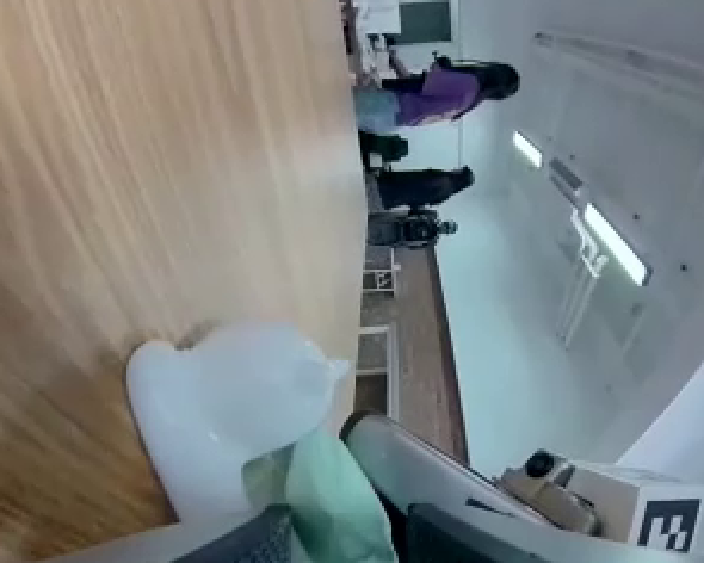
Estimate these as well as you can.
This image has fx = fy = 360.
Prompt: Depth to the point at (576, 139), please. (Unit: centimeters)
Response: ~436.0 cm

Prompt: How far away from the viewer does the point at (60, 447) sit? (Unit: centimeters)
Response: ~7.4 cm

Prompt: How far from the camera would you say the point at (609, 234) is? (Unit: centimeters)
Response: ~293.1 cm

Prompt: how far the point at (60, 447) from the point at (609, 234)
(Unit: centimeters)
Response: ~378.4 cm

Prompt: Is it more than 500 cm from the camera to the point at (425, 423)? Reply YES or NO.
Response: NO

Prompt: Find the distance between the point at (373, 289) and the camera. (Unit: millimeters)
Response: ~4993 mm

